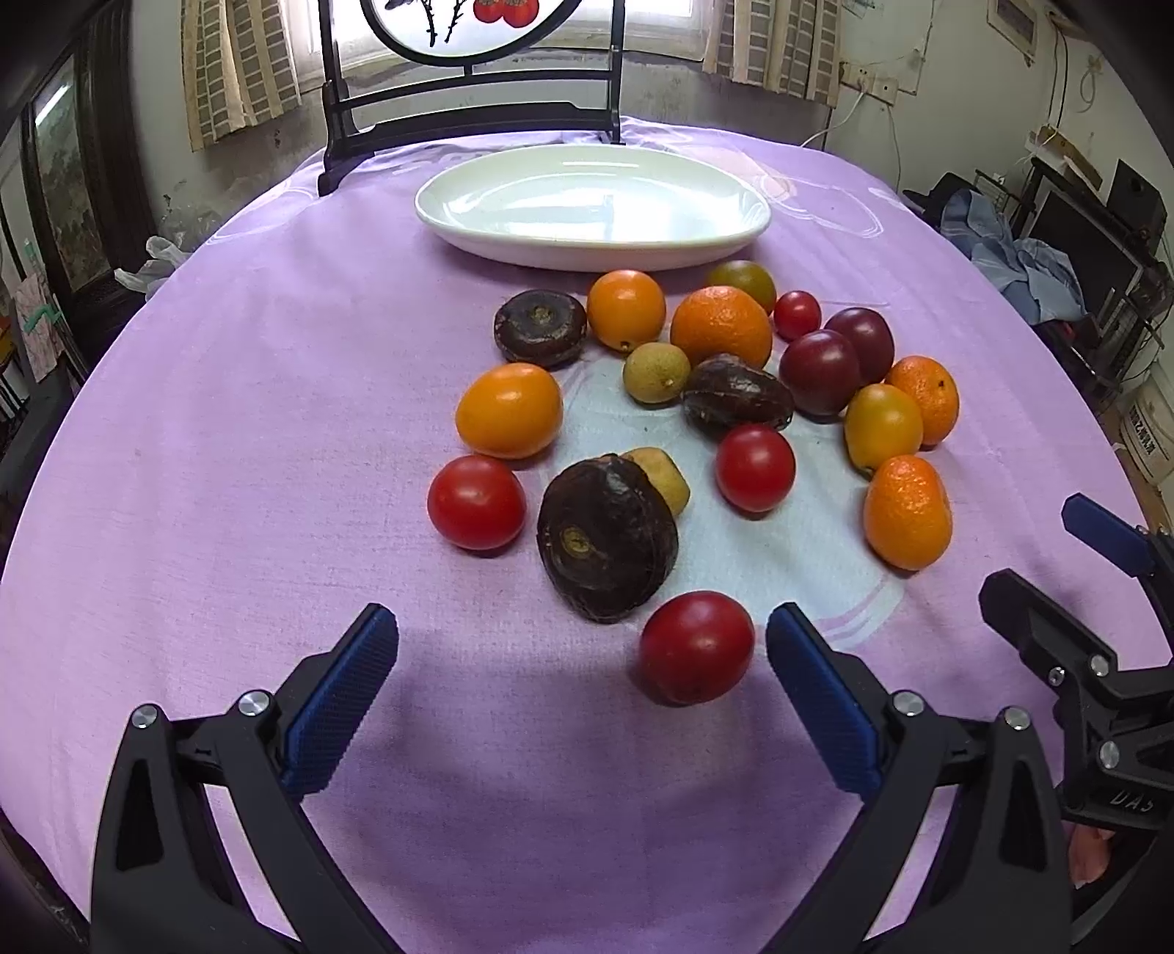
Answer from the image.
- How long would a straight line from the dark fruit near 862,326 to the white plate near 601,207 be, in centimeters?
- 22.0 cm
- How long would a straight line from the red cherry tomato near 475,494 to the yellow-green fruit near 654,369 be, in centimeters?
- 8.8 cm
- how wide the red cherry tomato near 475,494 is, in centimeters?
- 3.0 cm
